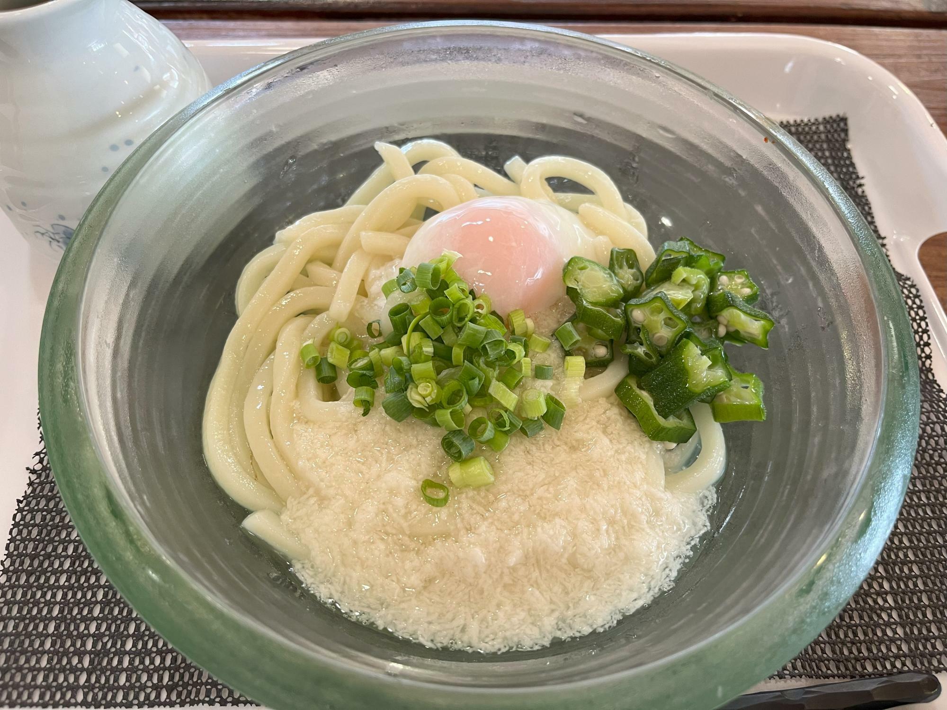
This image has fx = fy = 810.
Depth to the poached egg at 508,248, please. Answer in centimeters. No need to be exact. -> 20
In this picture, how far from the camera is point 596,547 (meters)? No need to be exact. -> 0.18
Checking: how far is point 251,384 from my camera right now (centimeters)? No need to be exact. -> 20
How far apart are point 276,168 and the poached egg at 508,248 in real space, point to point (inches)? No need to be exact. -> 3
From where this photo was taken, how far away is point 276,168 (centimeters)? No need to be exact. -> 22
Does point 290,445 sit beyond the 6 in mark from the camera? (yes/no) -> yes
